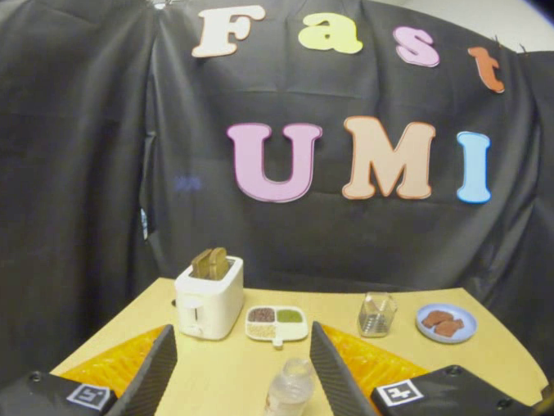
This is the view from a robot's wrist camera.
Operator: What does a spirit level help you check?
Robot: Whether a surface is level
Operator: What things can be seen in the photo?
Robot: There is a toaster with bread in it, a sectioned tray of small foods, a clear cup, a plate with brown pieces on it, a clear bottle, a table, a black curtain with colourful letters, and a gripper.
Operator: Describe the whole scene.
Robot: A light-coloured table stands in front of a black curtain decorated with large colourful letters. Kitchen items and food are spread across the table, including a toaster, a divided tray and a plate. The two fingers of a gripper reach in from the bottom of the view.
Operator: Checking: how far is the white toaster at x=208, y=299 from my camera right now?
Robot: 0.503 metres
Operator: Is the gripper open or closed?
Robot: The gripper is open, with a wide gap between its two fingers.
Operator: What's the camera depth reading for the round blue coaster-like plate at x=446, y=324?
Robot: 0.563 metres
